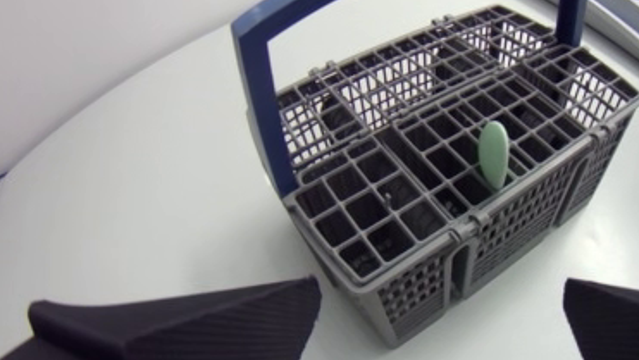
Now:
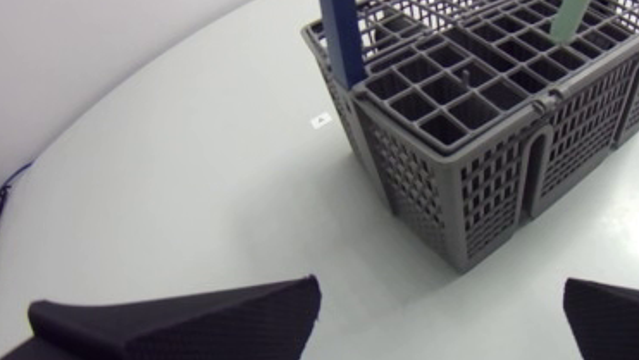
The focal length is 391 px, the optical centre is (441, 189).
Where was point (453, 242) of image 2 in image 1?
[382, 327]
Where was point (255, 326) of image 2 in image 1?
on the gripper
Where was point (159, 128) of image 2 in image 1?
[125, 162]
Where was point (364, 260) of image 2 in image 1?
hidden
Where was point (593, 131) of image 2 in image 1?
[528, 224]
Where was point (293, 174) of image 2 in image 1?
[246, 232]
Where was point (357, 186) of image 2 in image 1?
[304, 252]
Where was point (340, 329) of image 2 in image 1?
out of view
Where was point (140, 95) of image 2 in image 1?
[109, 121]
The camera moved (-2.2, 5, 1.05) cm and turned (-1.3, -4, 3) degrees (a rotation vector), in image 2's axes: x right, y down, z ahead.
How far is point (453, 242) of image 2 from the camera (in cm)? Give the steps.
Same point in image 1: (382, 327)
Lens distortion: too large to triangulate
Depth by eye ~ 20.7 cm
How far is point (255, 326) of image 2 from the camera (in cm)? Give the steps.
Same point in image 1: it moves with the camera, so can't triangulate
Depth by eye ~ 7.7 cm
